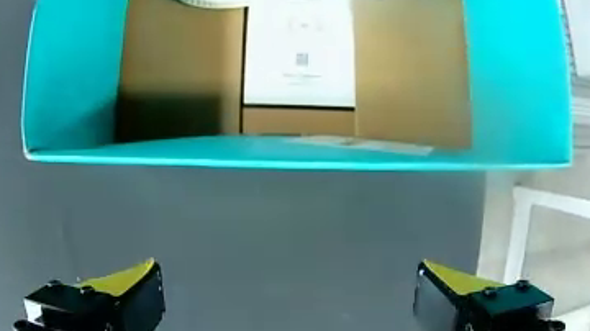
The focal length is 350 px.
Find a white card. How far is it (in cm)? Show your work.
Pixel: (300, 51)
Edges: (246, 53), (353, 53)
Size in the image = 353 - 246 = 107 px
Physical size ≈ 11.0 cm
Distance = focal length · physical size / size in the image = 350 · 11.0 / 107 = 36.0 cm
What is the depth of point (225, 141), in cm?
28.8
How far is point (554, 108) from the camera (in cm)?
21.5
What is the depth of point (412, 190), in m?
0.35
